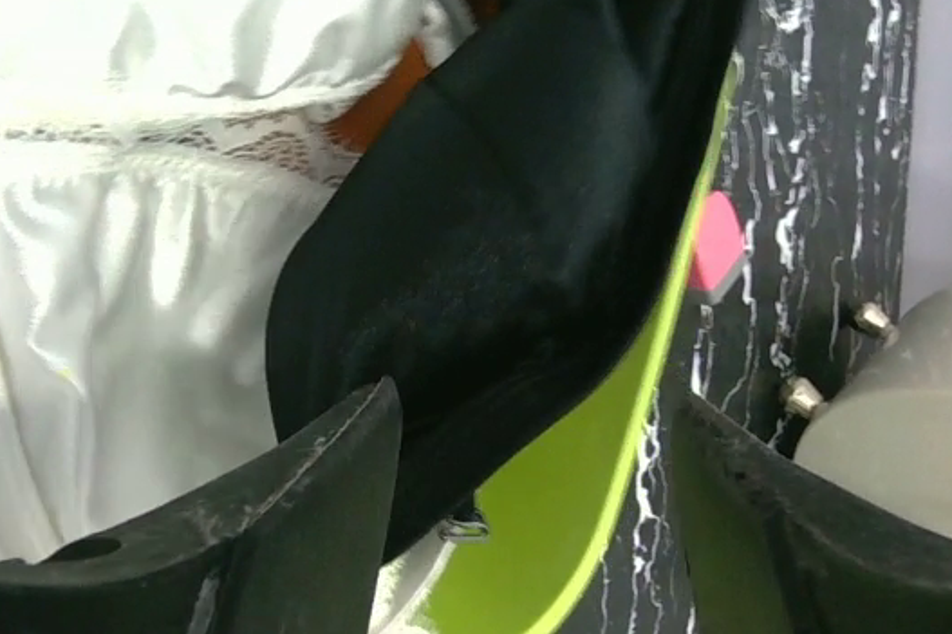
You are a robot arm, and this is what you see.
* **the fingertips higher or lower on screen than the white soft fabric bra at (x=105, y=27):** Lower.
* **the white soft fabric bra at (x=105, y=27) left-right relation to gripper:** Left.
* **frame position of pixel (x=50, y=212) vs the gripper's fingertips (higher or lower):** Higher.
